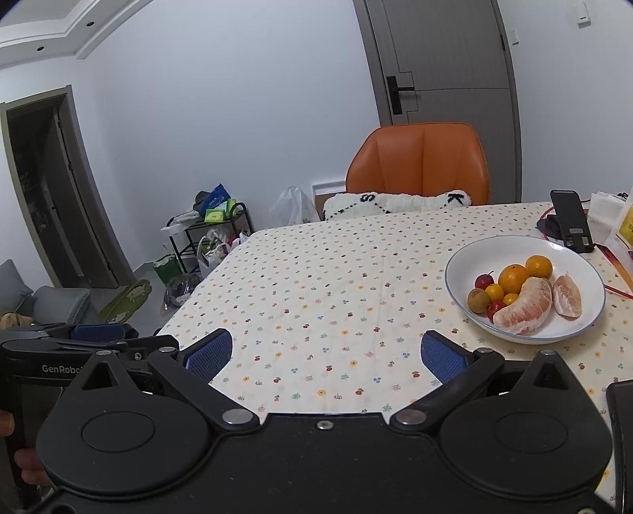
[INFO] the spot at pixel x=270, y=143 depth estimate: 179.8 cm
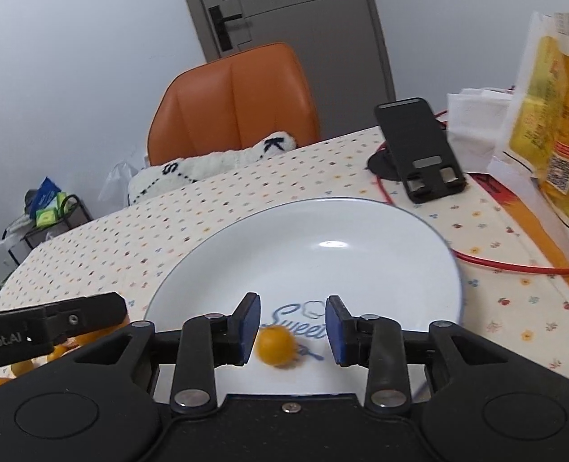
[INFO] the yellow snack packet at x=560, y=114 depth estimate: 17.0 cm
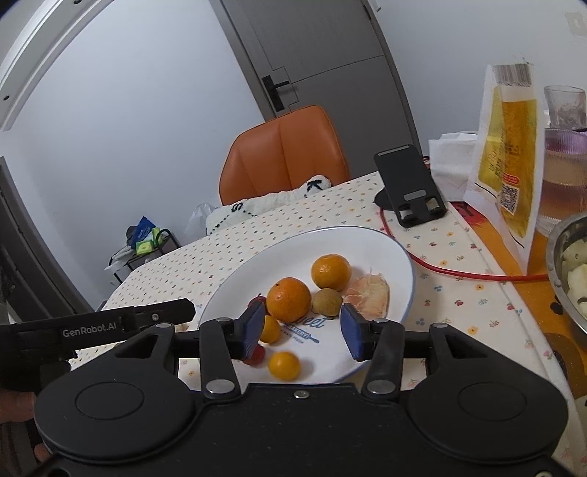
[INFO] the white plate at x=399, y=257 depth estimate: 22.8 cm
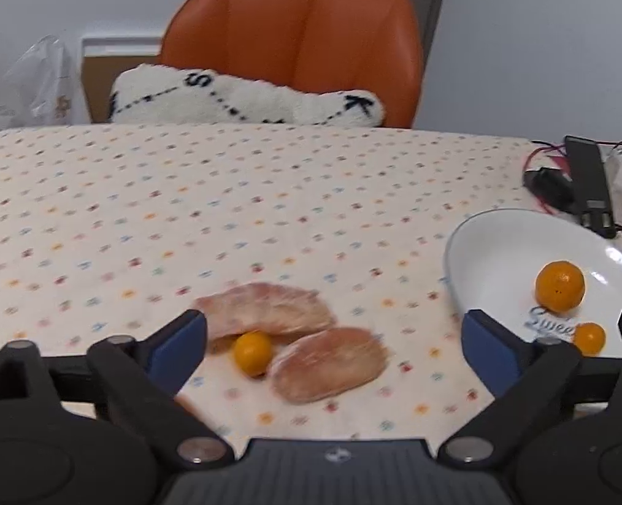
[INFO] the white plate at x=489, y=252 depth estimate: 34.4 cm
